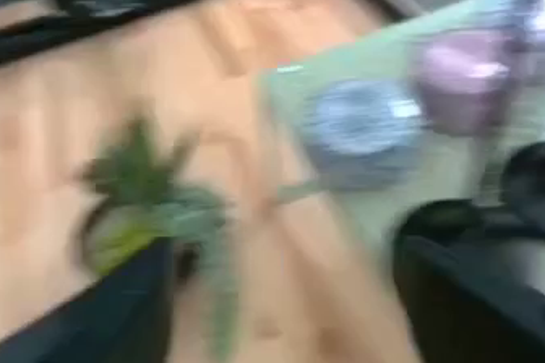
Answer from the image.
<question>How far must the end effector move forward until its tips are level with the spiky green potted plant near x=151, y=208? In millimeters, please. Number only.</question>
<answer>261</answer>
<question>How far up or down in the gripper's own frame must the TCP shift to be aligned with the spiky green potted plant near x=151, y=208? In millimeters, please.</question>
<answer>103 down</answer>
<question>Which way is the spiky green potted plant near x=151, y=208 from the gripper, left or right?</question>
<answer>left</answer>
